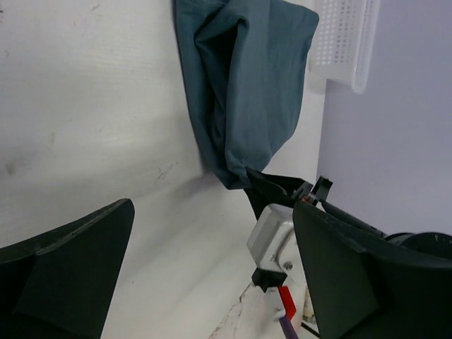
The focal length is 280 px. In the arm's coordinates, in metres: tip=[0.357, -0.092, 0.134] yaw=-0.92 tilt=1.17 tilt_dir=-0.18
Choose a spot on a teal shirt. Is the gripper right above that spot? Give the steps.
Teal shirt: pixel (247, 92)
Where the gripper would land: (87, 180)
Error right in the picture ≈ 0.169 m
Error up in the picture ≈ 0.072 m
Picture right, in the arm's axes = (cos(yaw), sin(yaw)) = (cos(-0.92), sin(-0.92)) = (0.606, -0.796)
Picture up, in the arm's axes = (-sin(yaw), cos(yaw)) = (0.796, 0.606)
Move = error right * picture right + error up * picture up = 0.169 * (0.606, -0.796) + 0.072 * (0.796, 0.606) = (0.160, -0.091) m
Target = tip + move = (0.357, -0.092) + (0.160, -0.091) = (0.517, -0.183) m
Distance to move = sqrt(0.160^2 + (-0.091)^2) = 0.184 m
Lined up (within 0.02 m)? 0.184 >= 0.02, so no
